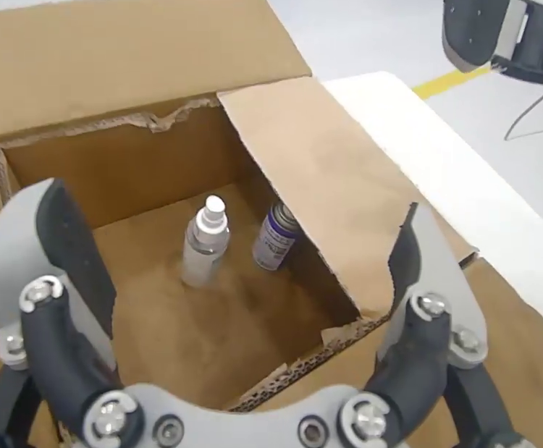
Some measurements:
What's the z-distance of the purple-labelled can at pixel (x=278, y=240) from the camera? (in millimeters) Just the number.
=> 347
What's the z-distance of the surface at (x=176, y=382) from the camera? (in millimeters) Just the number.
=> 322
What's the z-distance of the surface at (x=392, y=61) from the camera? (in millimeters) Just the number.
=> 1887
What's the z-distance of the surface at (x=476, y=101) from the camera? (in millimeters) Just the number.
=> 1896
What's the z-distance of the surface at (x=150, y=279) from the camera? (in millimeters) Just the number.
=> 361
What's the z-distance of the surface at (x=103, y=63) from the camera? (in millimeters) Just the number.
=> 270
